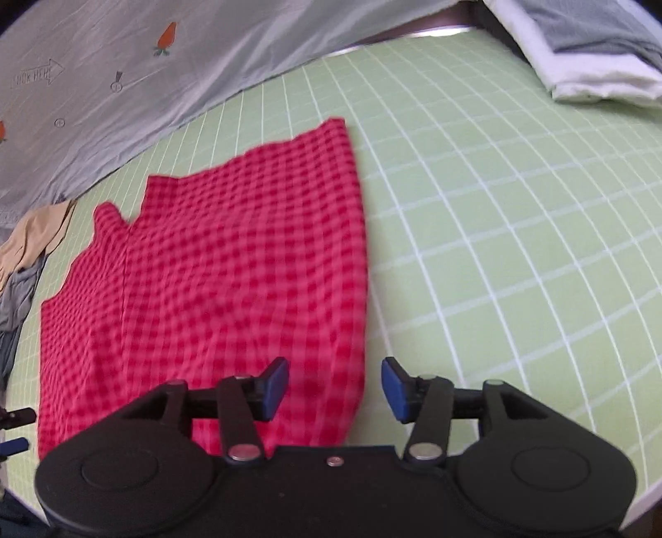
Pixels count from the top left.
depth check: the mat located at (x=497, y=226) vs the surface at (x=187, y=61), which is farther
surface at (x=187, y=61)

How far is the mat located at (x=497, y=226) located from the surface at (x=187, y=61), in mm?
554

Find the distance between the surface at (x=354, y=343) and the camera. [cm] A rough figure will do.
18

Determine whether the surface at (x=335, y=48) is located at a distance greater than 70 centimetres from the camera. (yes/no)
no

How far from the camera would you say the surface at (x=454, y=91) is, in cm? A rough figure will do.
30

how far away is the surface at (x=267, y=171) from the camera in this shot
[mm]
296

